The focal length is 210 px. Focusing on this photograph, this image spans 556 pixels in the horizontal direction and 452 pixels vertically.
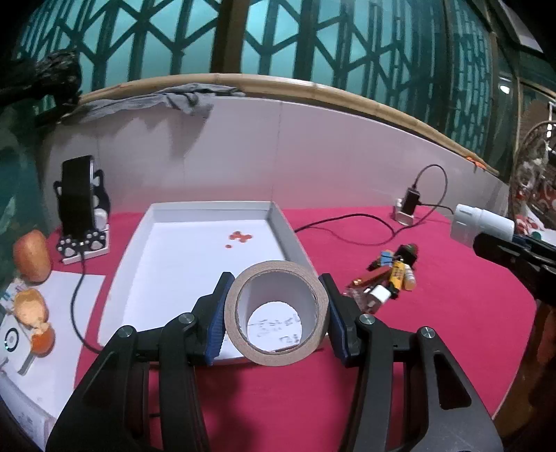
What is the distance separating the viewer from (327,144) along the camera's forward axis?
460 mm

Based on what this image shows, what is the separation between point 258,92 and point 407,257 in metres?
0.448

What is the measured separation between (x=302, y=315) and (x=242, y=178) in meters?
0.376

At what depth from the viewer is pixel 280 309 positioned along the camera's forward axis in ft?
0.848

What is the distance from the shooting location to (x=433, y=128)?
1.902 feet

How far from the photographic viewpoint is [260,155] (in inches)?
17.04

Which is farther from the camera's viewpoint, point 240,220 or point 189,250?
point 240,220

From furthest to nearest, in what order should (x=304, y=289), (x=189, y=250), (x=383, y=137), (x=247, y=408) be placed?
(x=383, y=137) > (x=189, y=250) > (x=247, y=408) > (x=304, y=289)

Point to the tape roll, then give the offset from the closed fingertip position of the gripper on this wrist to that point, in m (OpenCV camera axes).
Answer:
[276, 313], offset (0.001, 0.070, 0.122)

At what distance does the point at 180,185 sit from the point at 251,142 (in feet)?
0.562

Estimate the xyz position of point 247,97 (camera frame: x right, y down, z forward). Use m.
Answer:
(-0.055, -0.258, 0.365)

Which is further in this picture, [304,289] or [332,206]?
[332,206]

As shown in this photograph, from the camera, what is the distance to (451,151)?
666 mm

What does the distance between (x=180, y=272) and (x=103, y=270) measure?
138mm

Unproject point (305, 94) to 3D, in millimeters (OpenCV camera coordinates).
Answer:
(68, -302, 417)

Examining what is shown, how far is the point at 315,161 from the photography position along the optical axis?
1.556 feet

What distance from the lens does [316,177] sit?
496mm

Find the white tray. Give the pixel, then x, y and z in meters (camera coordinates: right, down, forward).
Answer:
(278, 222), at (0.005, -0.010, 0.402)

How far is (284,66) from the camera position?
1.726 ft
